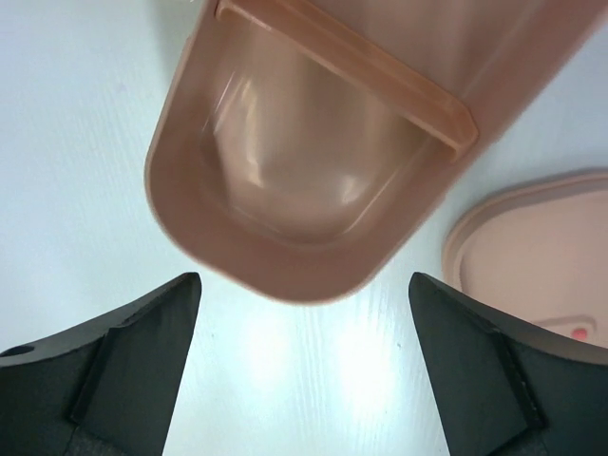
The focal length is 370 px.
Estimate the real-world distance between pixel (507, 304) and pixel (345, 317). approximately 3.6 inches
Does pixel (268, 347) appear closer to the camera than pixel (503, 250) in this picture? no
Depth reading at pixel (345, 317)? approximately 8.9 inches
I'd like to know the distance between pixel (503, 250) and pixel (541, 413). approximately 5.2 inches
